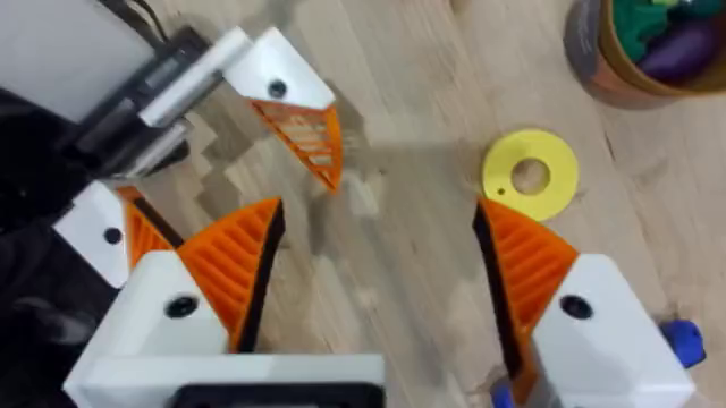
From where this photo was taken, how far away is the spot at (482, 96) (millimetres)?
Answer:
398
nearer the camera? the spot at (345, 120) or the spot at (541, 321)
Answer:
spot at (541, 321)
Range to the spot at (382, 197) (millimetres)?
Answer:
414
